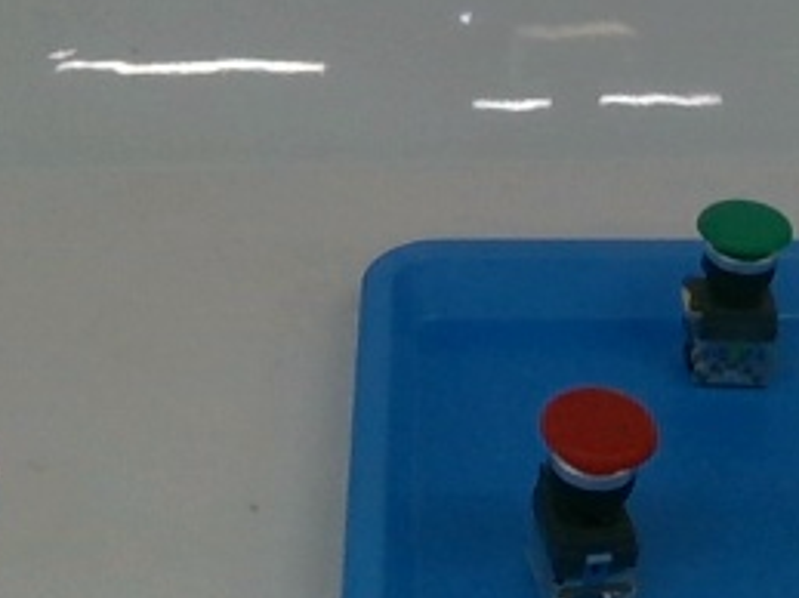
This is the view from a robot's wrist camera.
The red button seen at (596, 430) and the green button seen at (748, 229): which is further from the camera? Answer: green button
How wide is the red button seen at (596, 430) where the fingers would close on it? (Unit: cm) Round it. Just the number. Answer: 4
